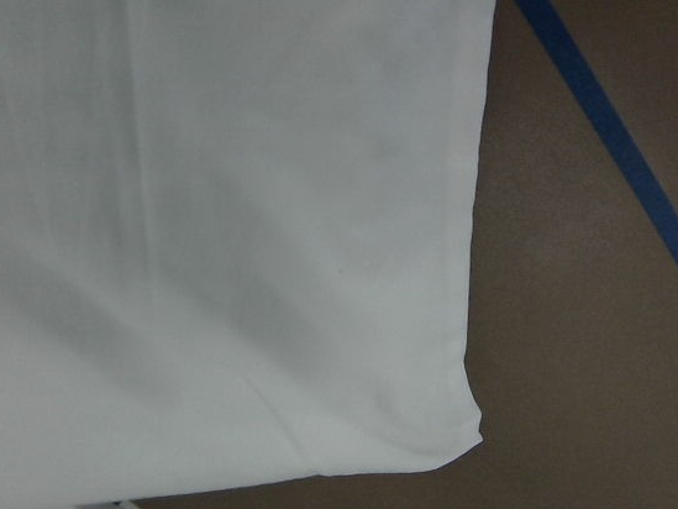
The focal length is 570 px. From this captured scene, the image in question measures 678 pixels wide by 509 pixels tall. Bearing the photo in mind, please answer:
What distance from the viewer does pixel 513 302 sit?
0.794 ft

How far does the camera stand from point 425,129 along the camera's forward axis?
21.5 cm

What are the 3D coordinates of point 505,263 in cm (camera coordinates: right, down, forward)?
(6.9, 0.4, 23.6)

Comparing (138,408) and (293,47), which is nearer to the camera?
(293,47)

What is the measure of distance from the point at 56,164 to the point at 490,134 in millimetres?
160

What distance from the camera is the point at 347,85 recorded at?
20.6 centimetres

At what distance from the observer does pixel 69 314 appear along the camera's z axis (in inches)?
8.79

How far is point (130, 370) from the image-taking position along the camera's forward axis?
0.234 metres

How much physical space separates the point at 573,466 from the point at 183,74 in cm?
24.6

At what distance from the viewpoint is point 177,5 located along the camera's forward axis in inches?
7.60

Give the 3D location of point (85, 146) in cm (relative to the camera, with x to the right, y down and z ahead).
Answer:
(-9.0, -3.8, 20.4)

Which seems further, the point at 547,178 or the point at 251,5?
the point at 547,178

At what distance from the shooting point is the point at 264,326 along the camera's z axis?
233 millimetres

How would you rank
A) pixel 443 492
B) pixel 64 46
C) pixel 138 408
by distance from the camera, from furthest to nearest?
pixel 443 492 > pixel 138 408 > pixel 64 46

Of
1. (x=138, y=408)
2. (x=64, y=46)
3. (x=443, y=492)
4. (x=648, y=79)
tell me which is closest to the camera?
(x=64, y=46)

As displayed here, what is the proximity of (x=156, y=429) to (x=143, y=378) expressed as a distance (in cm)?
2.4

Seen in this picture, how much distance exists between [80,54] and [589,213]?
200 mm

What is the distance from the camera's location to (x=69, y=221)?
0.212 m

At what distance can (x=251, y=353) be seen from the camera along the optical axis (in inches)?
9.34

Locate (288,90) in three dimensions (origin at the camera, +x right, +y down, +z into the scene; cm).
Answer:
(-1.8, -5.8, 20.5)

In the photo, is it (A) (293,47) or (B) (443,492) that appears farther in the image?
(B) (443,492)

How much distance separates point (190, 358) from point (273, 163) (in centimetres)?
8.8

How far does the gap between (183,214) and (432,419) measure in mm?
142
